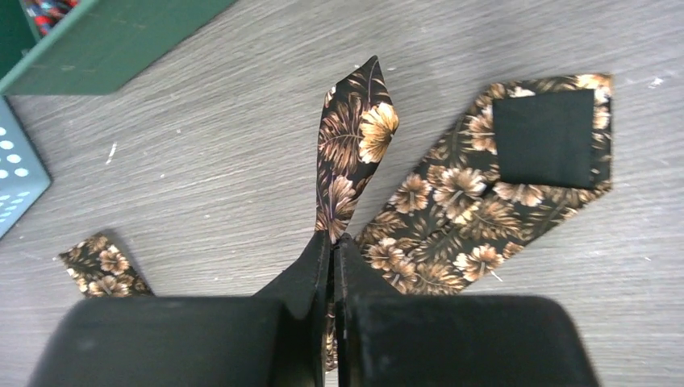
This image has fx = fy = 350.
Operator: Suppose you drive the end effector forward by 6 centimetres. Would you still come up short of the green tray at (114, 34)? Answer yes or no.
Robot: Yes
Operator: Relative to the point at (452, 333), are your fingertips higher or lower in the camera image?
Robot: The fingertips are higher in the camera image.
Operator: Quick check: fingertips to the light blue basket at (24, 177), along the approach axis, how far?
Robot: Estimated 14.0 centimetres.
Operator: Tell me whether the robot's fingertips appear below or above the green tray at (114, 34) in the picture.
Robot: In the picture, the robot's fingertips are below the green tray at (114, 34).
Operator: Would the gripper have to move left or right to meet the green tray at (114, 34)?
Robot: Confirmed: left.
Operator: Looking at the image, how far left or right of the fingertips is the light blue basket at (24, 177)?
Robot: Around 28.9 centimetres left.
